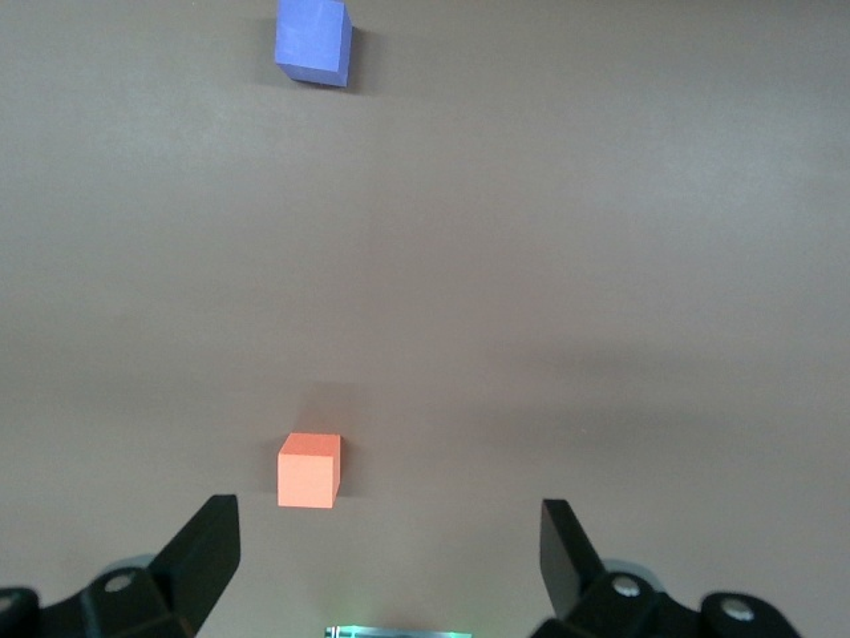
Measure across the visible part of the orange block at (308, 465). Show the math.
True span ≈ 8.1 cm
Endpoints: (306, 507), (310, 434)
Apparent span = √((310 − 306)² + (507 − 434)²) = 73 px
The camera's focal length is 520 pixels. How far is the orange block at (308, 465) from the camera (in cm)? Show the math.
Depth = focal length × true span ÷ apparent span = 520 × 8.1 ÷ 73 = 57.7 cm
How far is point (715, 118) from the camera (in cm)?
55.3
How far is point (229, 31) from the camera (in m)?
0.521
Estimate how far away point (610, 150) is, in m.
0.557
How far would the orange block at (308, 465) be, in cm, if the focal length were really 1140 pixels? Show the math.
Depth = focal length × true span ÷ apparent span = 1140 × 8.1 ÷ 73 = 126.5 cm
